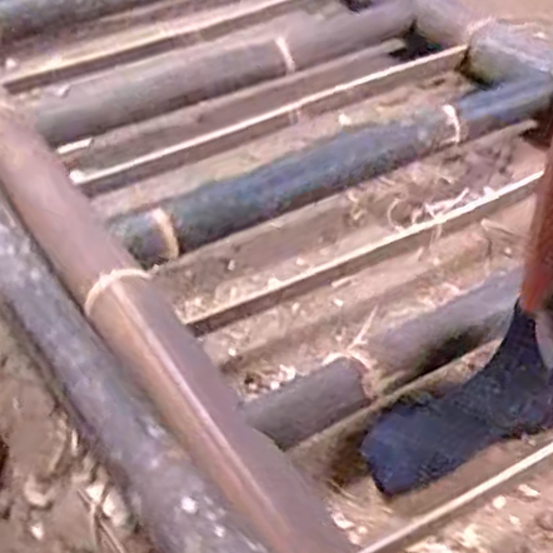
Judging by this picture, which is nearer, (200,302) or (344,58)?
(200,302)

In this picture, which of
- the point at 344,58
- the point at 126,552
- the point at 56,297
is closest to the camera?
the point at 126,552

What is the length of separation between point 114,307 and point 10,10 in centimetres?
89.7

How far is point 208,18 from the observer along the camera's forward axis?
1.547 m

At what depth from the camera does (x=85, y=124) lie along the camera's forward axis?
4.205ft

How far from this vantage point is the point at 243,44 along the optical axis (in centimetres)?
146.2

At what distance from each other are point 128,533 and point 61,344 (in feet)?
0.679

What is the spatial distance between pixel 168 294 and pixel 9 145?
1.168ft

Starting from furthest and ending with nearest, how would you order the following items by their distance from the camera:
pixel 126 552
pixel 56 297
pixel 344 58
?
pixel 344 58
pixel 56 297
pixel 126 552

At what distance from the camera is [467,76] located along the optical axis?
1.304 meters

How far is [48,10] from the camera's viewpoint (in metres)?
1.556

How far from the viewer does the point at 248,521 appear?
608mm

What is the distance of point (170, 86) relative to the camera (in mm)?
1399

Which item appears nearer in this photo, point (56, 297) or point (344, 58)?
point (56, 297)

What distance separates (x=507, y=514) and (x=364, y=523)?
13.4cm

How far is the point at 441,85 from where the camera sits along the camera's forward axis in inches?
54.06

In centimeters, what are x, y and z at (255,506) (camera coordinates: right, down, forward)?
(-1.7, 19.5, 65.5)

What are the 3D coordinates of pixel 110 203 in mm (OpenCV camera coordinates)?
(-220, -92, 1131)

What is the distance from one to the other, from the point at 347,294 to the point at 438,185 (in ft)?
0.964

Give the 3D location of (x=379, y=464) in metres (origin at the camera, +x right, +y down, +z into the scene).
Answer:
(0.102, 0.185, 0.755)

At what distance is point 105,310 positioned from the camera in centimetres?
85.8

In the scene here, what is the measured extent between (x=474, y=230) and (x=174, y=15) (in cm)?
80.3
